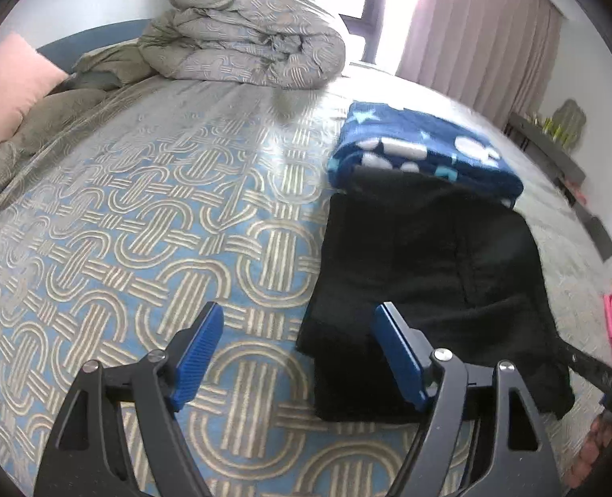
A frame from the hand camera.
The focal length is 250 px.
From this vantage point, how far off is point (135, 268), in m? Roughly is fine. Point (135, 268) sits about 0.17m away.
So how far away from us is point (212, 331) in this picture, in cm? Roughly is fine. Depth: 10cm.
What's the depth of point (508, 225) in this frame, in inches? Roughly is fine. I'd say 8in.
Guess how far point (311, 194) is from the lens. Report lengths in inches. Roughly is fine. About 10in.
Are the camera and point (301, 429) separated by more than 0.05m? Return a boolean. True
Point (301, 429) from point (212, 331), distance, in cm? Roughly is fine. It comes to 8cm.
